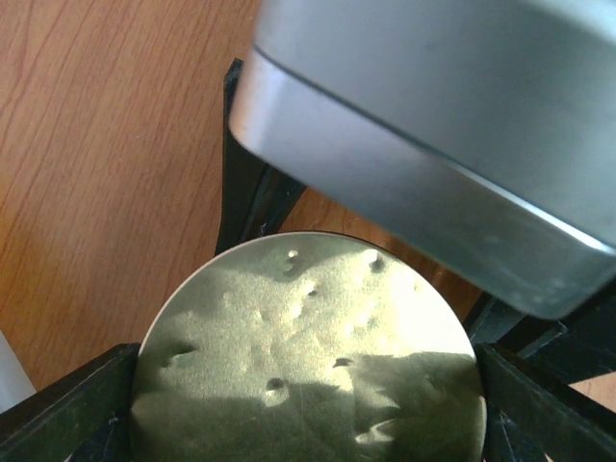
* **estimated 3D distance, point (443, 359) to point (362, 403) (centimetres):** 2.1
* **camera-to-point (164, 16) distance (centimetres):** 17.7
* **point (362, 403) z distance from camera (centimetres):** 8.5
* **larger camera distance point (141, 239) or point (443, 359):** point (141, 239)
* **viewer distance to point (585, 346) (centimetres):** 9.3
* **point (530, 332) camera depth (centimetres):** 9.9
